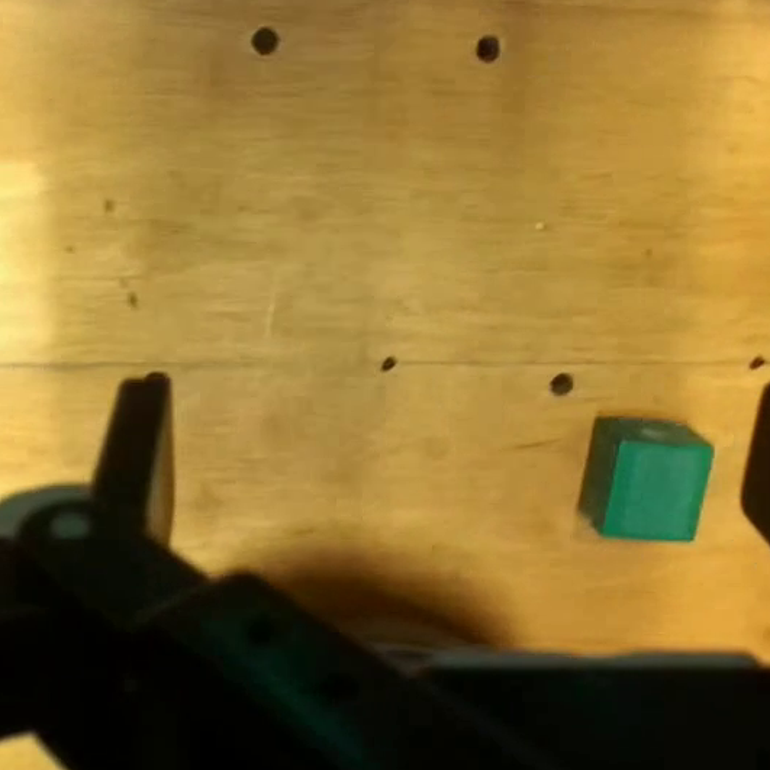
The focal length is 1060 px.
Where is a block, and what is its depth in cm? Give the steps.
Position in the image: (654, 482)
Opposite edges: (584, 469), (705, 491)
Size in the image = √((705 − 584)² + (491 − 469)²) = 123 px
Actual size ≈ 4.5 cm
Distance = focal length × actual size / size in the image = 1060 × 4.5 / 123 = 38.8 cm
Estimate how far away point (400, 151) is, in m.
0.391
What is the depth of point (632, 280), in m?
0.404
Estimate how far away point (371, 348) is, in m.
0.407
